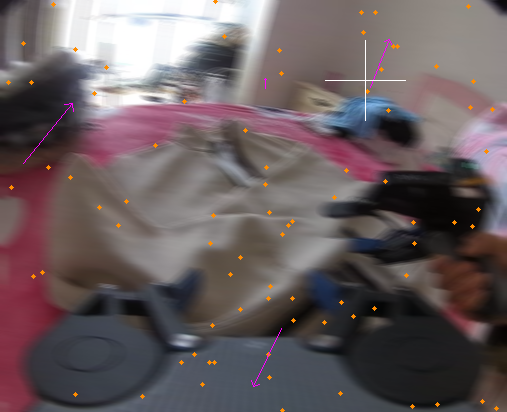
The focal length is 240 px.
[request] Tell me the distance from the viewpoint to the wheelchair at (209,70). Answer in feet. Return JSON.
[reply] {"result_ft": 6.0}
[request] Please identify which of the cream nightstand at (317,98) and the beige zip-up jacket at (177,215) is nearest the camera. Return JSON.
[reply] {"result": "beige zip-up jacket"}
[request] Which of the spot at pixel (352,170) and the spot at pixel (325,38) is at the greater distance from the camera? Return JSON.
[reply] {"result": "spot at pixel (325,38)"}
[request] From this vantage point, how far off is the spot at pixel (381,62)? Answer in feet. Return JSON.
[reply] {"result_ft": 4.4}
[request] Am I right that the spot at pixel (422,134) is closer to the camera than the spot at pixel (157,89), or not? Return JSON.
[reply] {"result": true}
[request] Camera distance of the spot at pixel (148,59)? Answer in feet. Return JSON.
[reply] {"result_ft": 8.1}
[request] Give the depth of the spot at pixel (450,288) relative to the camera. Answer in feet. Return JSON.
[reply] {"result_ft": 0.5}
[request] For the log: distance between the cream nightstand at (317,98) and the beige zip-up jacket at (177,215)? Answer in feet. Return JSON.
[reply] {"result_ft": 5.3}
